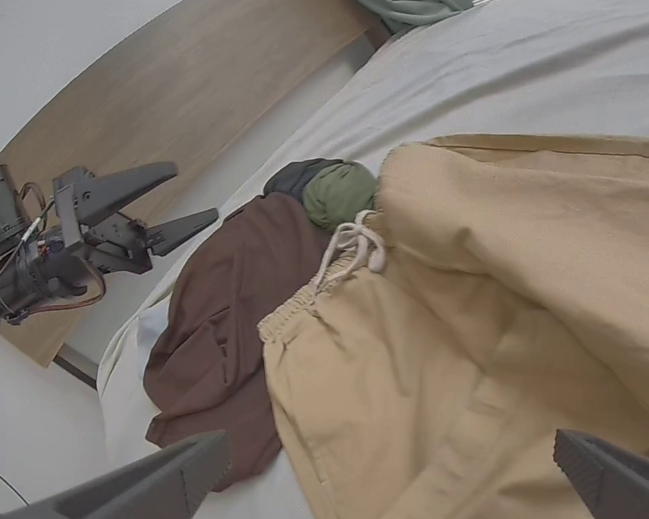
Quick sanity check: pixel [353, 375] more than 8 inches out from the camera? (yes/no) Yes.
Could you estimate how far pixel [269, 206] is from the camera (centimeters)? 50.8 centimeters.
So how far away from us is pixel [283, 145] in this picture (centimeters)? 87.3 centimeters.
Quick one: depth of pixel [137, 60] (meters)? 0.764 meters.
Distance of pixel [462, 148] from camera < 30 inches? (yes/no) Yes.
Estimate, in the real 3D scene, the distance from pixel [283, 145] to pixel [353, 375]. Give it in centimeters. 72.5 centimeters.
